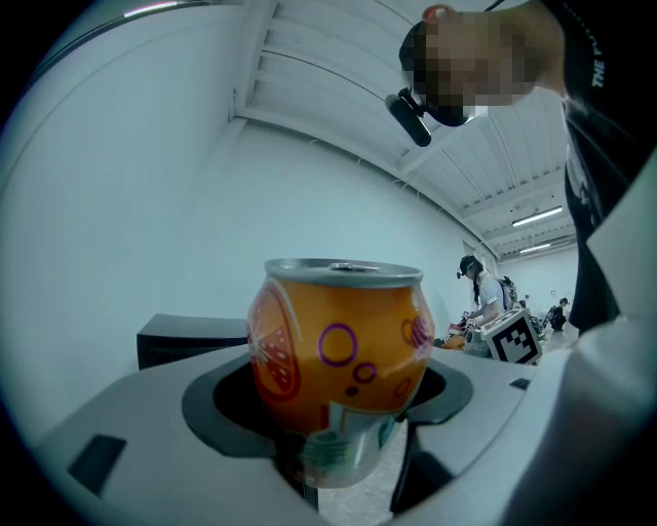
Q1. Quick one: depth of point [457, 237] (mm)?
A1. 2369 mm

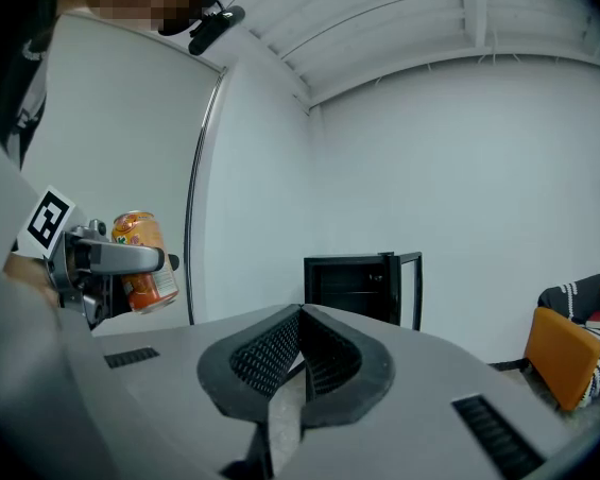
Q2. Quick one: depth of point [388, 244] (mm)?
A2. 1208 mm

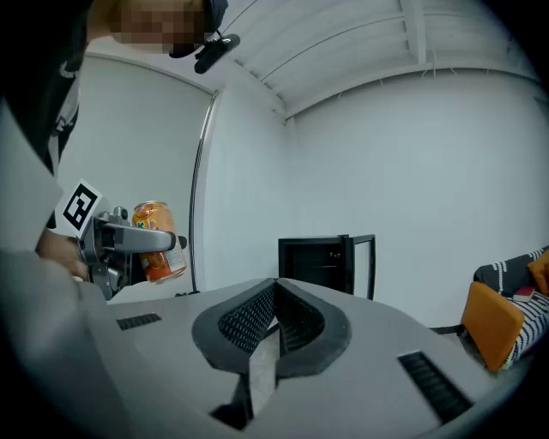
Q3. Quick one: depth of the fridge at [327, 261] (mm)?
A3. 744 mm

